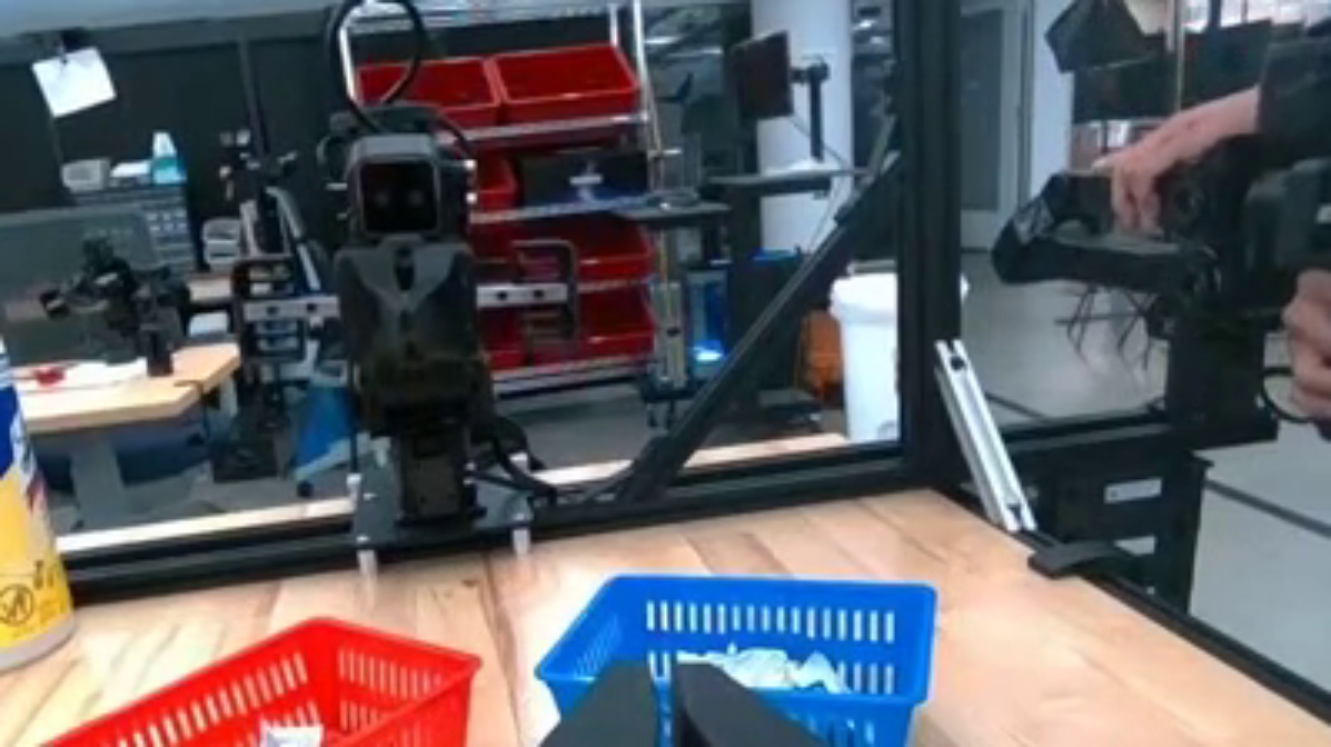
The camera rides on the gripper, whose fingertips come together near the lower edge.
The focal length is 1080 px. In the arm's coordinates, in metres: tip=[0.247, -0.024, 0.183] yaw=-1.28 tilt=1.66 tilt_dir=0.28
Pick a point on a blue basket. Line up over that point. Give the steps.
Blue basket: pixel (662, 618)
Going straight down, the gripper lands: below the image
Error right in the image ≈ 0.021 m
Error up in the image ≈ 0.389 m
Image right, in the arm's axes = (cos(yaw), sin(yaw)) = (cos(-1.28), sin(-1.28)) = (0.287, -0.958)
Image up, in the arm's axes = (-sin(yaw), cos(yaw)) = (0.958, 0.287)
Move = error right × image right + error up × image up = 0.021 × (0.287, -0.958) + 0.389 × (0.958, 0.287) = (0.379, 0.092) m
New position = tip + move = (0.247, -0.024) + (0.379, 0.092) = (0.626, 0.068) m
Length of the move = √(0.379² + 0.092²) = 0.390 m
Lined up already (within 0.02 m)? 0.390 ≥ 0.02, so no
